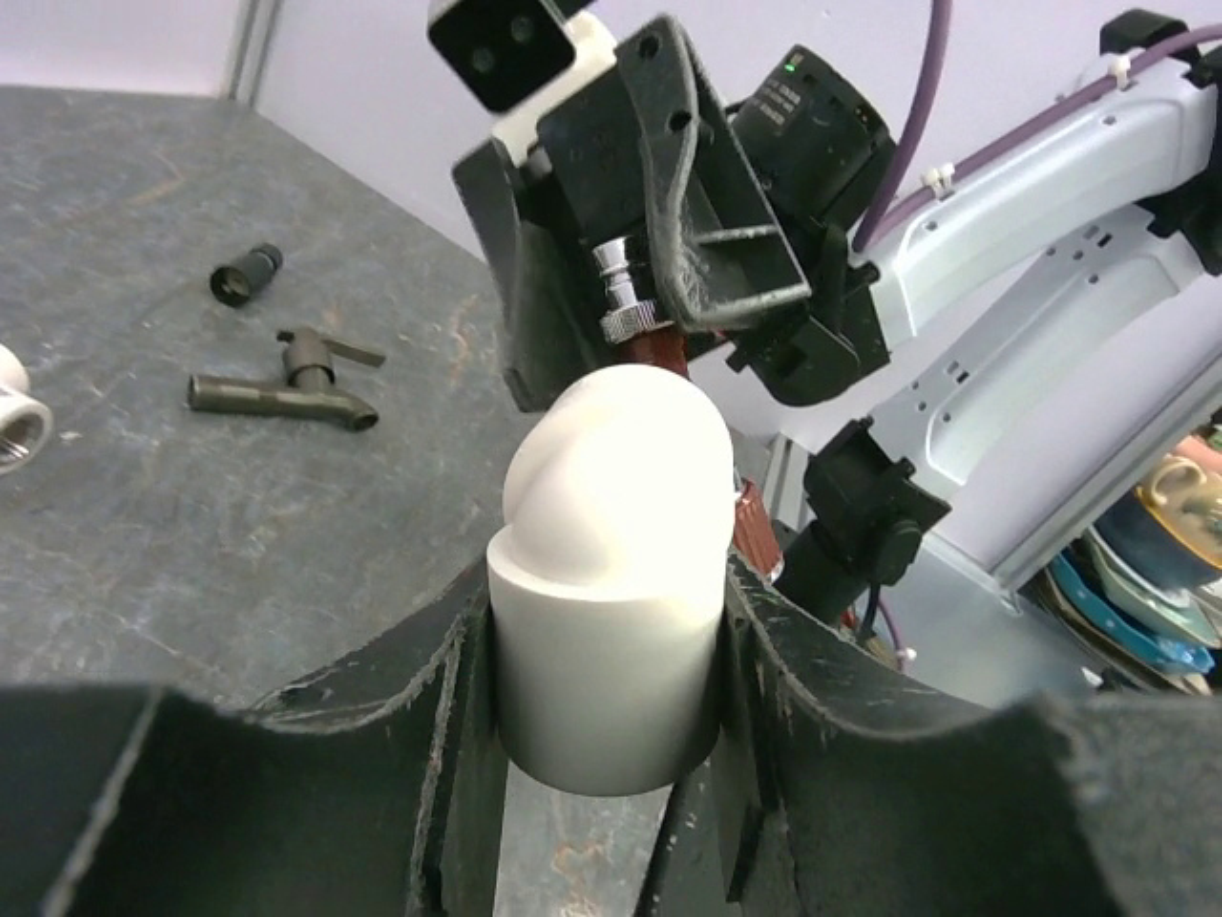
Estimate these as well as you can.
Input: What does the white elbow fitting at pixel [608, 549] measure across?
Options: 5.2 in | 2.6 in | 1.3 in | 0.6 in
Output: 1.3 in
Input: What's the distance to the white elbow fitting at pixel [608, 549] from the camera position?
Options: 6.4 in | 3.8 in
Output: 3.8 in
Input: how big is the white elbow fitting at pixel [608, 549] lengthwise
Options: 4.1 in | 2.6 in | 1.0 in | 1.6 in
Output: 2.6 in
